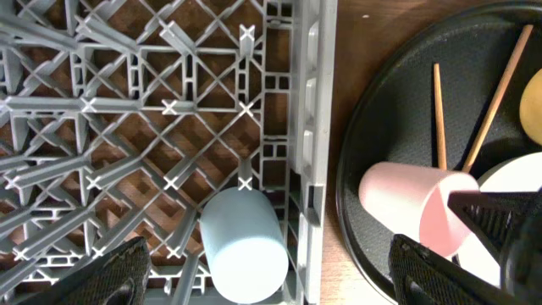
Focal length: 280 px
<question>Looking at the gripper, is the chopstick at 528,29 off to its left or its right?</question>
<answer>right</answer>
<question>Based on this wrist cam shot, is the round black tray at 467,42 left of where the TCP is now? Reply YES or NO.</question>
<answer>NO</answer>
<question>Say whether I should move up or down, in my camera's view, to point at the round black tray at 467,42.</question>
<answer>up</answer>
<question>In the approach direction, what's the distance between the fingertips and the chopstick at 528,29 (millimetres)? Digits only.</question>
<answer>245</answer>
